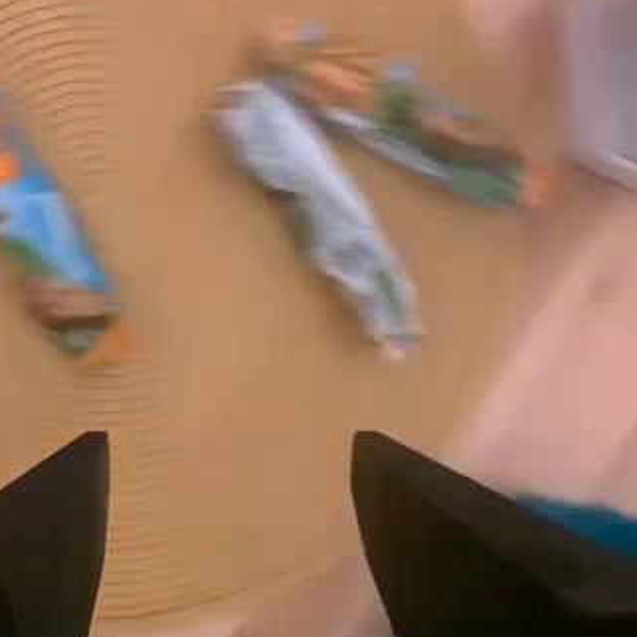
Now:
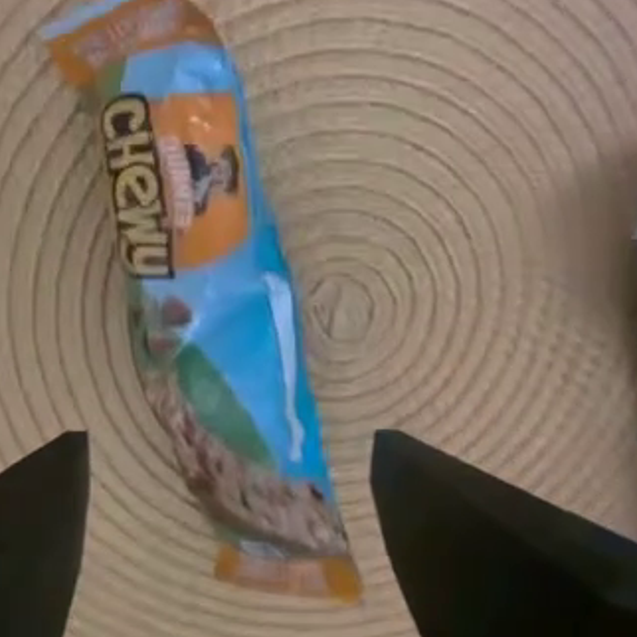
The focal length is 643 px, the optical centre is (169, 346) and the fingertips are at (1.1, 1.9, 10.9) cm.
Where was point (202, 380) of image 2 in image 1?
[22, 250]
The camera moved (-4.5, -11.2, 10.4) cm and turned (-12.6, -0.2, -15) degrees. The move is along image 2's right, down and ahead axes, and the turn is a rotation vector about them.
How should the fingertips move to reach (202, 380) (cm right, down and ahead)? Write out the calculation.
Match in image 1: (22, 250)
Lens distortion: small
With the camera's turn undone = (22, 250) rotated by (12.6, 0.2, 15) degrees = (66, 62)
Shift in y = 62 - 380 = -318 px
Pixels from centre = 62 - 346 = -284 px
Depth = (focal length * move down - pixels from centre * move ahead) / shift = (643 * (-11.2) - (-284) * 10.4) / (-318) = (-7201.6 - (-2953.6)) / (-318) = -4248 / (-318) = 13.4 cm
Right of the camera = (x - centre x) * depth / focal length = (202 - 169) * 13.4 / 643 = 0.7 cm
Down from the camera = (y - centre y) * depth / focal length = (380 - 346) * 13.4 / 643 = 0.7 cm
From the fingertips = (right, down, depth) - fingertips = (0.7, 0.7, 13.4) - (1.1, 1.9, 10.9) = (-0.4, -1.2, 2.5) cm
Is that point where the fingertips would close? no
